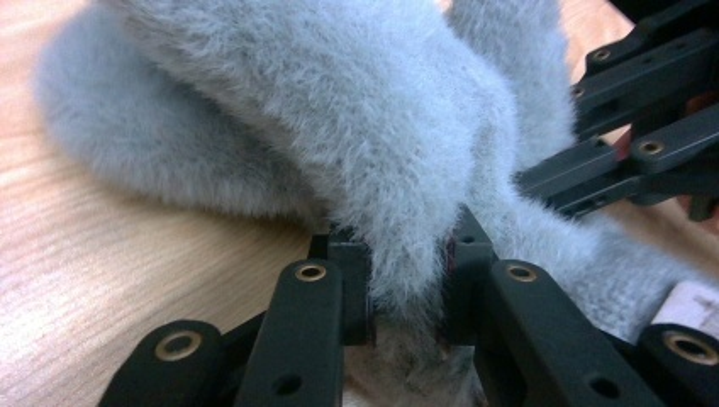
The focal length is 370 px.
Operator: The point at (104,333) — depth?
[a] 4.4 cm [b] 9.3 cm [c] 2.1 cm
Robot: b
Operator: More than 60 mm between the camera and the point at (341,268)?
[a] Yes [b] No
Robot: a
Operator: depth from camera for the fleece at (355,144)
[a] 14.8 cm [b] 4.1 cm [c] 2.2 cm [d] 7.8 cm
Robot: d
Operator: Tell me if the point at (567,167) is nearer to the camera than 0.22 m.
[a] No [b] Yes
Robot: b
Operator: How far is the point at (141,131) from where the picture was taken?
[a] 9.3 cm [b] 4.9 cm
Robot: a
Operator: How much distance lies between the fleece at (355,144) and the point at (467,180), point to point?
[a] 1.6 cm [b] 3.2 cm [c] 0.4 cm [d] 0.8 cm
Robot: b
